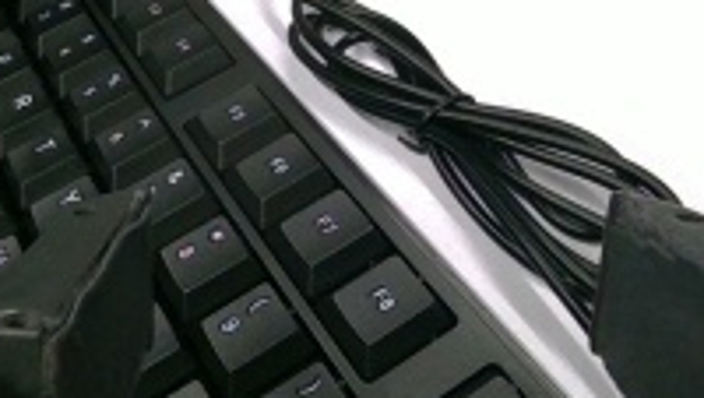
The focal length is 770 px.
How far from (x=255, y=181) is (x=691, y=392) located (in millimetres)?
92

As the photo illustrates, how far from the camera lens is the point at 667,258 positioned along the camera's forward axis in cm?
8.7

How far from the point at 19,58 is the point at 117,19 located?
2.7 centimetres

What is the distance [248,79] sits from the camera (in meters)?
0.177

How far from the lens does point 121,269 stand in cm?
8.2

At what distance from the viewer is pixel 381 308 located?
132mm

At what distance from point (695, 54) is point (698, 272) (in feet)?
0.423

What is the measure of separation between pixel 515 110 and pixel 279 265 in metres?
0.064

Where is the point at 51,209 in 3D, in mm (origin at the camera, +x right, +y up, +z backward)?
(-64, -2, -158)

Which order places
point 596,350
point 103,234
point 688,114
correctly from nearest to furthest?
point 103,234
point 596,350
point 688,114

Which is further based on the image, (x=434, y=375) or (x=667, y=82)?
(x=667, y=82)

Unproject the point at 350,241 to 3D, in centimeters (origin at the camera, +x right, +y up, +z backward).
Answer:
(-0.1, -0.8, -14.1)

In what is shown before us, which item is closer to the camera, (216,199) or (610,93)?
(216,199)

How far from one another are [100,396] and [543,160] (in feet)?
0.376

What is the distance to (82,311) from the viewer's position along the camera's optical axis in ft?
0.230

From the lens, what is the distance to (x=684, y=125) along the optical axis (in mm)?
179

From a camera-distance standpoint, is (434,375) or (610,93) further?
(610,93)

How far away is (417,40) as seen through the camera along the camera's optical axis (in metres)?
0.200

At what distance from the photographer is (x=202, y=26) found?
7.35 inches

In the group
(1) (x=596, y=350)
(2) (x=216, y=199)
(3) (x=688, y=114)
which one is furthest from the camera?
(3) (x=688, y=114)

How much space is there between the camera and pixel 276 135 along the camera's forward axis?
163 millimetres

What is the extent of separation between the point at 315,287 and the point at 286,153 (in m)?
0.031

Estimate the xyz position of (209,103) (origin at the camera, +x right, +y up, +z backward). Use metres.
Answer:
(-0.033, 0.022, -0.175)
